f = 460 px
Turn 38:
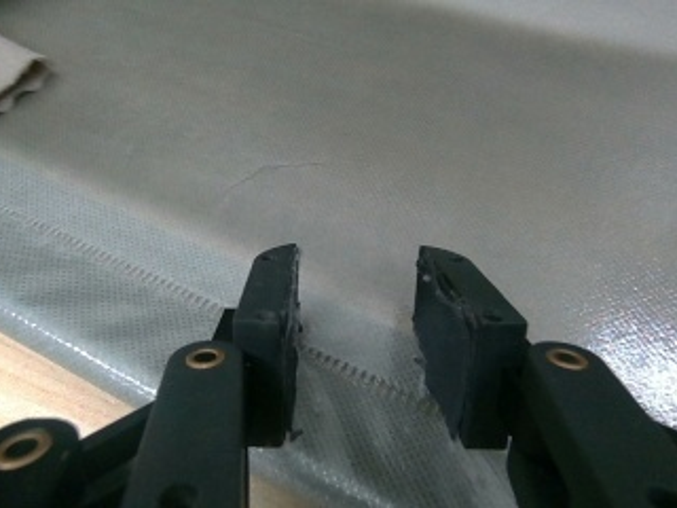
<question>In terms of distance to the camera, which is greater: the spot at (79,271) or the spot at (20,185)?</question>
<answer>The spot at (20,185).</answer>
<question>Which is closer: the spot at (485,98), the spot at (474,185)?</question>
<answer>The spot at (474,185).</answer>
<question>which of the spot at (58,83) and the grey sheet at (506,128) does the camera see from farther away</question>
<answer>The spot at (58,83).</answer>
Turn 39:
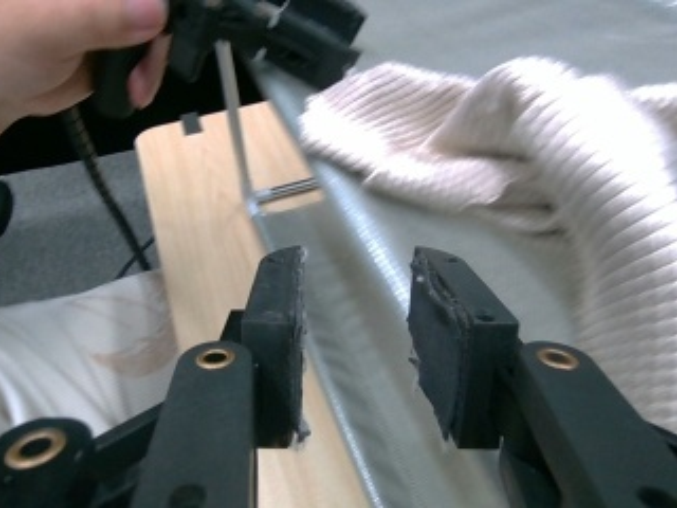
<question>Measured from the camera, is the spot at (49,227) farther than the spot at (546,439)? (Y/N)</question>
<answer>Y.</answer>
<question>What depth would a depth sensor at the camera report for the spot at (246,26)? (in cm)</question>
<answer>18.8 centimeters.</answer>
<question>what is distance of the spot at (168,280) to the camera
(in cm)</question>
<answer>37.4 centimeters.</answer>
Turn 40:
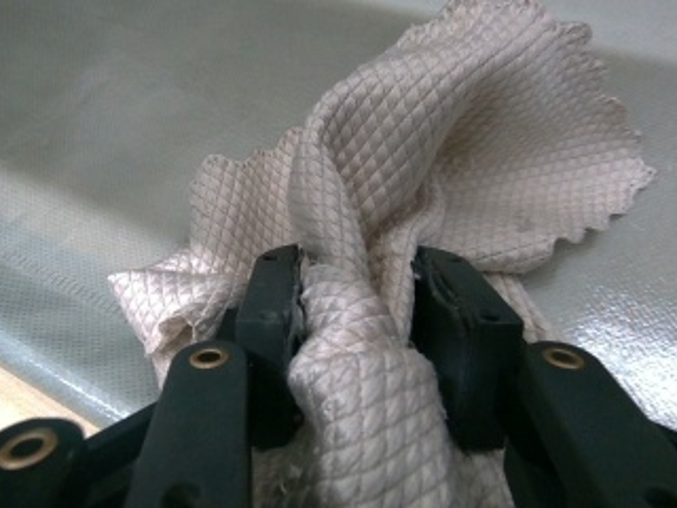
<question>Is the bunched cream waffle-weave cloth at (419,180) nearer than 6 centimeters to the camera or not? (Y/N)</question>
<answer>N.</answer>
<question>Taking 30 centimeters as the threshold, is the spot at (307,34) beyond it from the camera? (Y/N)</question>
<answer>N.</answer>
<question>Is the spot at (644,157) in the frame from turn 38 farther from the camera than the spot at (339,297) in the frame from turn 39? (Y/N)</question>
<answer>N.</answer>
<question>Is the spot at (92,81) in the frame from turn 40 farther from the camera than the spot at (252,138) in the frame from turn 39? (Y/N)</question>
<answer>N.</answer>
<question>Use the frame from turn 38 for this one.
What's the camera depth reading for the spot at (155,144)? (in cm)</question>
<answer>13.9 centimeters.</answer>
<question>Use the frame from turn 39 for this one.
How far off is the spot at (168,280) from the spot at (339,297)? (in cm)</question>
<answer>14.3 centimeters.</answer>
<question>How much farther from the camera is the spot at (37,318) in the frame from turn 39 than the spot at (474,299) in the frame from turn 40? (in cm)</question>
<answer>32.0 centimeters.</answer>
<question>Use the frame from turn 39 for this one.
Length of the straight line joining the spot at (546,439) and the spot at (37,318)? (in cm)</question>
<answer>44.7 centimeters.</answer>
